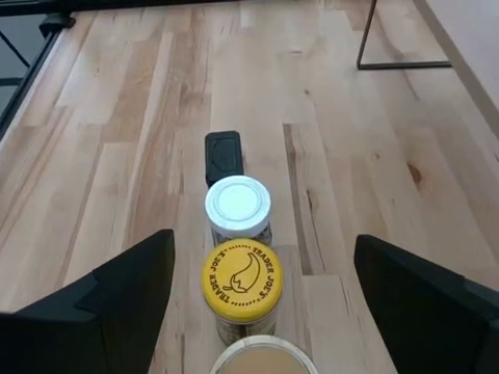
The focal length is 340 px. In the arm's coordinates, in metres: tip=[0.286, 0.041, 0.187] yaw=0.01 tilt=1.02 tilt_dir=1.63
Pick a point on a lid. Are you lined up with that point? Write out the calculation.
Lid: at (241, 271)
Going straight down, the gripper lands at: (269, 365)
Offset right in the image ≈ -0.014 m
Offset up in the image ≈ 0.030 m
Image right, in the arm's axes = (cos(yaw), sin(yaw)) = (cos(0.01), sin(0.01)) = (1.000, 0.010)
Image up, in the arm's axes = (-sin(yaw), cos(yaw)) = (-0.010, 1.000)
Move = offset right · image right + offset up · image up = -0.014 · (1.000, 0.010) + 0.030 · (-0.010, 1.000) = (-0.014, 0.030) m
Target = tip + move = (0.286, 0.041) + (-0.014, 0.030) = (0.272, 0.071) m
Length of the move = √((-0.014)² + 0.030²) = 0.033 m
Lined up (within 0.02 m)? 0.033 ≥ 0.02, so no
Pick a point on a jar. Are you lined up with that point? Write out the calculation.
Jar: at (262, 353)
Going straight down, the gripper lands at: (269, 365)
Offset right in the image ≈ -0.004 m
Offset up in the image ≈ -0.014 m (measured in the arm's xy plane; from this camera angle, the point appears above the landing spot)
Image right, in the arm's axes = (cos(yaw), sin(yaw)) = (cos(0.01), sin(0.01)) = (1.000, 0.010)
Image up, in the arm's axes = (-sin(yaw), cos(yaw)) = (-0.010, 1.000)
Move = offset right · image right + offset up · image up = -0.004 · (1.000, 0.010) + (-0.014) · (-0.010, 1.000) = (-0.004, -0.014) m
Target = tip + move = (0.286, 0.041) + (-0.004, -0.014) = (0.282, 0.027) m
Length of the move = √((-0.004)² + (-0.014)²) = 0.015 m
Lined up (within 0.02 m)? 0.015 < 0.02, so yes
